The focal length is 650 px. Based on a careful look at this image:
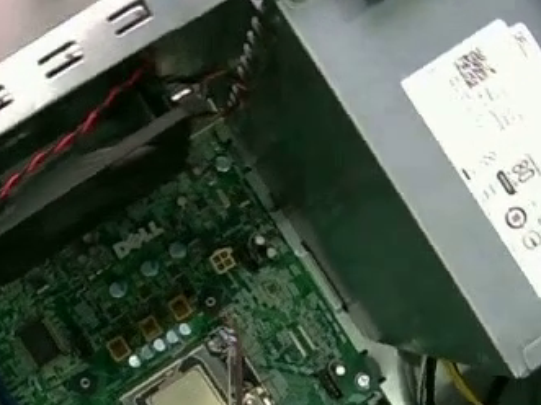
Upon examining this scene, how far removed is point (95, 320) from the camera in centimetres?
31.4

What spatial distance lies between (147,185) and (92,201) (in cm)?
3.8

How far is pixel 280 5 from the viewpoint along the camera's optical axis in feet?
0.656

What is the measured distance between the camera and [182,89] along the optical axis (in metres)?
0.276

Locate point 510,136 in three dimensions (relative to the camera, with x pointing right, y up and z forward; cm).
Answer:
(7.1, 1.9, 20.6)

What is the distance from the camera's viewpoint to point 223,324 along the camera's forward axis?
32.1cm

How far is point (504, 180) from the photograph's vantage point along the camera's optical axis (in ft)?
0.668

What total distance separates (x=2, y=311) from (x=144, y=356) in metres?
0.075

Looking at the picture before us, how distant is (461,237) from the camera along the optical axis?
19.9 centimetres

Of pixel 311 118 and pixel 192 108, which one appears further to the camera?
pixel 192 108

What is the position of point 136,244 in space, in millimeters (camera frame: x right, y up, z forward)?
(-68, -21, 323)

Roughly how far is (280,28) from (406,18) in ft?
0.122

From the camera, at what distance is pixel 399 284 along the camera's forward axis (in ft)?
0.806

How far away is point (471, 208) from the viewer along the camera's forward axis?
0.201m

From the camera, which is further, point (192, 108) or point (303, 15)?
point (192, 108)

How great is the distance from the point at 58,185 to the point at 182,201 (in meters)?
0.140

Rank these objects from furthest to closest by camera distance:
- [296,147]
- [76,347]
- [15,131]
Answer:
[76,347], [296,147], [15,131]

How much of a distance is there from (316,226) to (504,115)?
0.383 ft

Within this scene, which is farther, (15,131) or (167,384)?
(167,384)

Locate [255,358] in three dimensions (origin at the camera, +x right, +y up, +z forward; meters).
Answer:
(-0.008, -0.079, 0.325)

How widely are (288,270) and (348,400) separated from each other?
0.074 m

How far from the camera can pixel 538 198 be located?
0.670 ft

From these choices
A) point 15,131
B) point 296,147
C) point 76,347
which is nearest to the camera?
point 15,131
